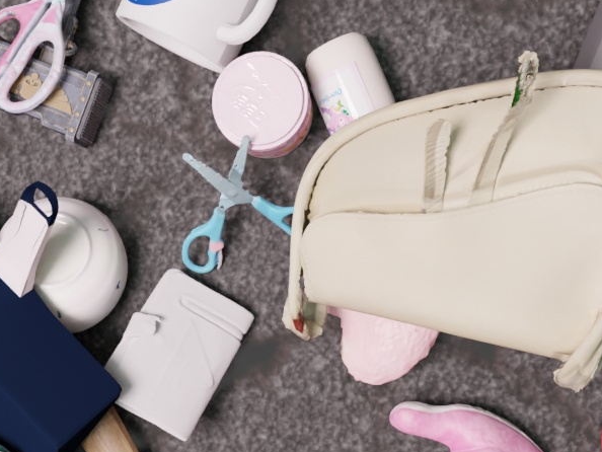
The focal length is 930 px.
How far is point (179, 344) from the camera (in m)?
0.688
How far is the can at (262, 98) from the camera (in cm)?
67.0
